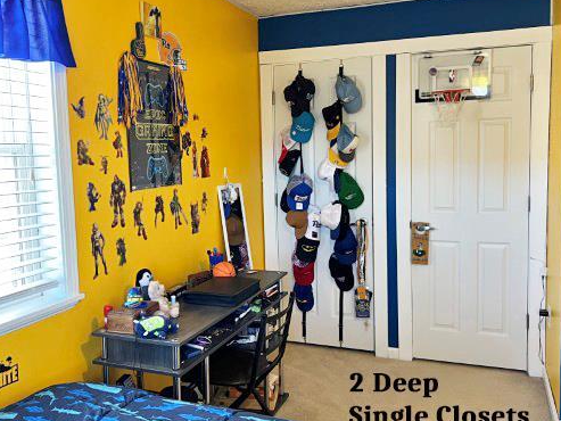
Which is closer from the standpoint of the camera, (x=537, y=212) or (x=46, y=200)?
(x=46, y=200)

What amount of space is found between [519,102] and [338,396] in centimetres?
221

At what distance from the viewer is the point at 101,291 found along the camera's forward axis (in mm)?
2512

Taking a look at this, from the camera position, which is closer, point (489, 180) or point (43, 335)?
point (43, 335)

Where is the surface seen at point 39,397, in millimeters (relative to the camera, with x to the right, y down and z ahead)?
(-875, 679, 2010)

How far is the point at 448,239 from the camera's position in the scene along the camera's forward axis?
3919 millimetres

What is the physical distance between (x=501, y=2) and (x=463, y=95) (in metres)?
0.62

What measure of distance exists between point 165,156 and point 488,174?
2.16 meters

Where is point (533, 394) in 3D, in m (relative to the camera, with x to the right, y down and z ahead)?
(1.56, 1.14, 3.51)

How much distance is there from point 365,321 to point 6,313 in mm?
2716

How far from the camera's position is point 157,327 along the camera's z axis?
7.42ft

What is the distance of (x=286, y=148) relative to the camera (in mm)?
4200

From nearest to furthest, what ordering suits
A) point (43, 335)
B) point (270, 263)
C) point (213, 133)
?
point (43, 335) < point (213, 133) < point (270, 263)

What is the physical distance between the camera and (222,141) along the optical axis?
3.68m

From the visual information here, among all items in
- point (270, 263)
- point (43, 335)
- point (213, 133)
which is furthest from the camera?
point (270, 263)

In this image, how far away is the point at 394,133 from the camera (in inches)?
156

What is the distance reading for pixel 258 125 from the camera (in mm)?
4271

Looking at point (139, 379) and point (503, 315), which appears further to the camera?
point (503, 315)

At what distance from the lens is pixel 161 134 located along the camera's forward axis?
2.95 metres

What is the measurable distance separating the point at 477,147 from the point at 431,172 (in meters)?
0.34

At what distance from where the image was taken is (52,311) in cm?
220

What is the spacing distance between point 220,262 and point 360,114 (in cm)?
154

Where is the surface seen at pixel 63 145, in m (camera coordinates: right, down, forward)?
(-0.88, -0.26, 2.23)
